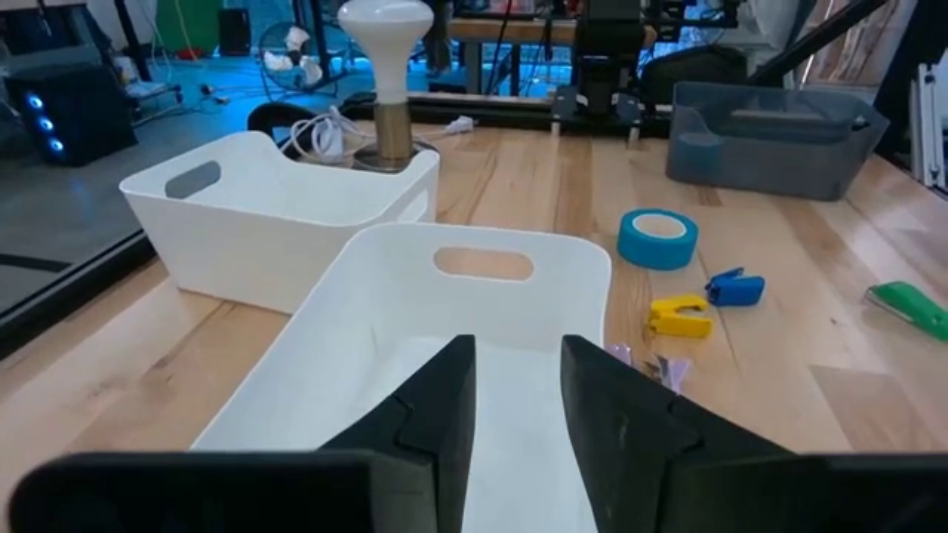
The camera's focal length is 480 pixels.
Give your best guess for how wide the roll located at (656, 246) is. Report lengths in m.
0.059 m.
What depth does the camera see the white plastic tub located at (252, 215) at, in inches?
11.2 in.
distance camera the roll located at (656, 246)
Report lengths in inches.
14.9 in.
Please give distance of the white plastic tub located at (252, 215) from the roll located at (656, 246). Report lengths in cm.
29.1 cm.
